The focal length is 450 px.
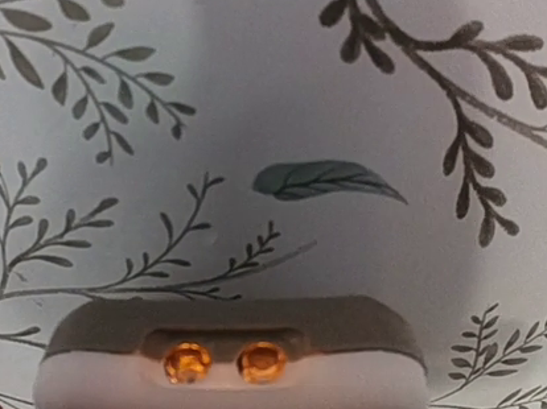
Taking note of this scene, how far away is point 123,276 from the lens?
8.1cm

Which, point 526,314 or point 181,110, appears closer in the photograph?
point 181,110

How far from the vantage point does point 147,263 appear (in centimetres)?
8.0

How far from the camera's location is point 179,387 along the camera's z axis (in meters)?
0.054

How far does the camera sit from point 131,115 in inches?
2.62

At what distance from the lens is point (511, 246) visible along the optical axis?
0.255ft

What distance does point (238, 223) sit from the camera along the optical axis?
75mm

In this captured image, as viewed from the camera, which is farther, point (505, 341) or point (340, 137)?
point (505, 341)

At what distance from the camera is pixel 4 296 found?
3.38 inches

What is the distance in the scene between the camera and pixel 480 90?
0.064m

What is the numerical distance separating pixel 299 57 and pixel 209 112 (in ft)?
0.052

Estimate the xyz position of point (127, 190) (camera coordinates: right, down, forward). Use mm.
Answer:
(-24, -2, 73)

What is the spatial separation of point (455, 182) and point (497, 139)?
10mm

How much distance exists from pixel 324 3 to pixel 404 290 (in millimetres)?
53

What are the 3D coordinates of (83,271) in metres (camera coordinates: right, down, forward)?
(-0.036, 0.013, 0.081)

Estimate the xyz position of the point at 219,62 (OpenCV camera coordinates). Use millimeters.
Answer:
(-8, -21, 63)

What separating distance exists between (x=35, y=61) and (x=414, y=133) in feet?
0.201

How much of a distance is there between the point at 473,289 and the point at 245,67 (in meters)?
0.060

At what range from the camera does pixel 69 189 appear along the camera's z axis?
7.3 cm
